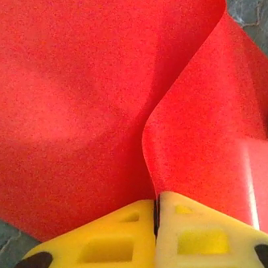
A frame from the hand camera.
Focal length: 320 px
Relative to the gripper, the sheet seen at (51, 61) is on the left.
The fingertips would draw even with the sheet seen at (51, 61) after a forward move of 1 centimetre.
